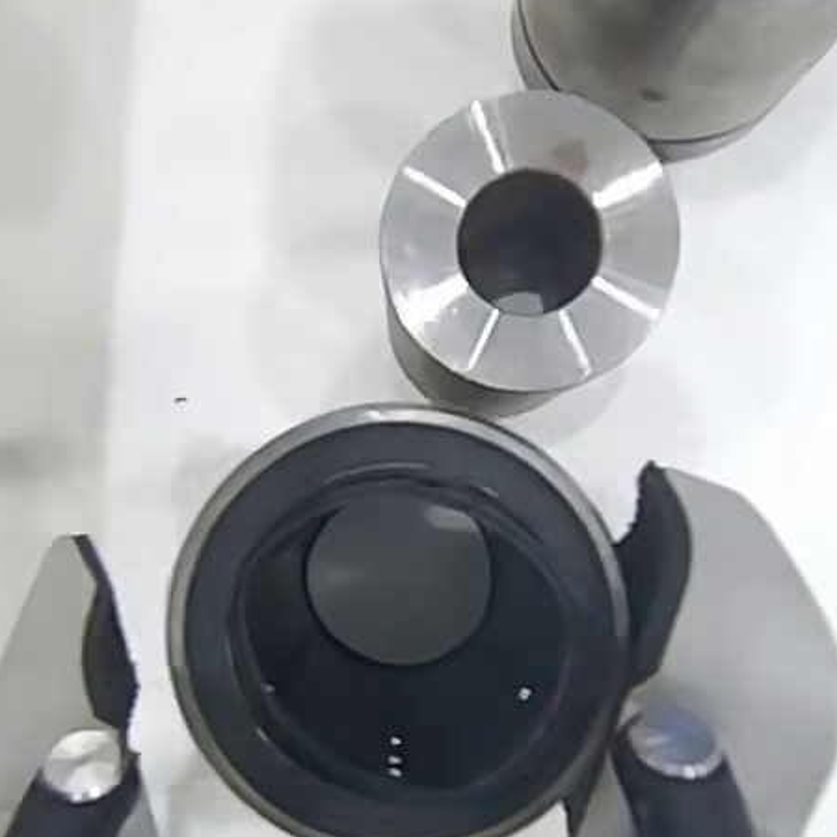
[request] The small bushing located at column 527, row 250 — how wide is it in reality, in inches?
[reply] It's about 1.5 inches across.
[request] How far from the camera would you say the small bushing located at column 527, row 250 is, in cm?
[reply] Its depth is about 11.5 centimetres.
